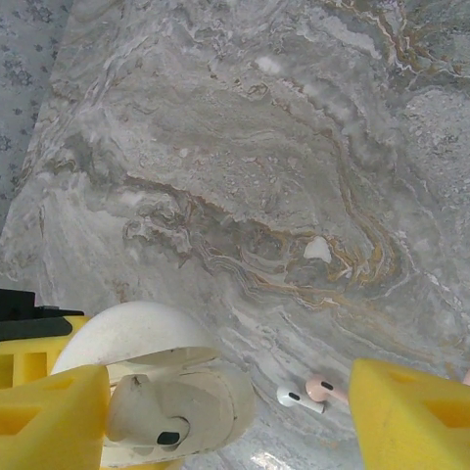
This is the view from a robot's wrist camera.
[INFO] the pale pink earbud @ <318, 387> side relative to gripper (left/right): right
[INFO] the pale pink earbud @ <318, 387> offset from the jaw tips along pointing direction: 108 mm
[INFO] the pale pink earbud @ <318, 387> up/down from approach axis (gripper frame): down by 119 mm
